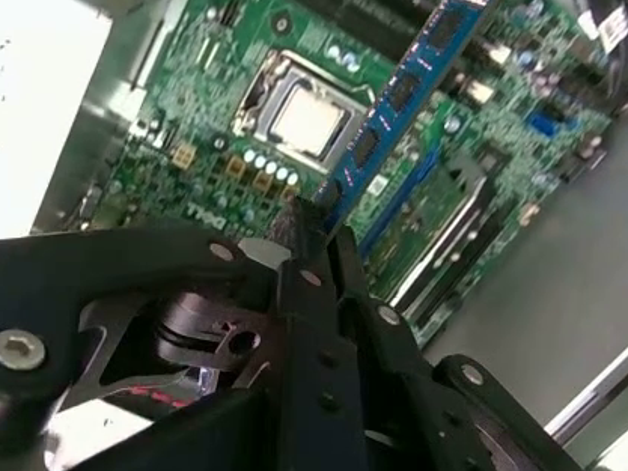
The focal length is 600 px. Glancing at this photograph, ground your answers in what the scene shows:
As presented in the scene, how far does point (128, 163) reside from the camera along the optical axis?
35.8 cm

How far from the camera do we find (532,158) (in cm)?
37.3

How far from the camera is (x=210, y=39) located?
332 mm

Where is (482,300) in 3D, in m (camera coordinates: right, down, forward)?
(0.111, 0.043, 0.399)

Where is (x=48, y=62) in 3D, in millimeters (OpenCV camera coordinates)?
(-88, -57, 195)

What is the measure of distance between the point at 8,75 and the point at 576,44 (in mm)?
290

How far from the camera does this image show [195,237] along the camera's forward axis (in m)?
0.113

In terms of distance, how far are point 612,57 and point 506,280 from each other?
14.5cm

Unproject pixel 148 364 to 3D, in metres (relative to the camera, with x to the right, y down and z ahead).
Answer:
(-0.029, 0.023, 0.102)

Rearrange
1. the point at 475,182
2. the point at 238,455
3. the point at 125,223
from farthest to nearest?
the point at 125,223, the point at 475,182, the point at 238,455

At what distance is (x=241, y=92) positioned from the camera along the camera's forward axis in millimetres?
344

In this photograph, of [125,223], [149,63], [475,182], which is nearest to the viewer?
[475,182]

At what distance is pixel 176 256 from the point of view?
103mm

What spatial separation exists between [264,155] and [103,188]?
0.102 m

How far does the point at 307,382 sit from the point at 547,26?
316mm

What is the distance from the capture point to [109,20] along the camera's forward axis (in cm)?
19.2

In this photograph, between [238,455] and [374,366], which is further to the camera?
[374,366]

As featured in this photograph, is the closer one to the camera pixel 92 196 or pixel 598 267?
pixel 598 267

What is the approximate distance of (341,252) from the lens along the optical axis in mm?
146

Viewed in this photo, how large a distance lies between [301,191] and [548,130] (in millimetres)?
147

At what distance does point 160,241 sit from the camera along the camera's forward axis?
0.105 m

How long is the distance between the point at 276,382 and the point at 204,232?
0.133 ft

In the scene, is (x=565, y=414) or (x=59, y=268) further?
(x=565, y=414)
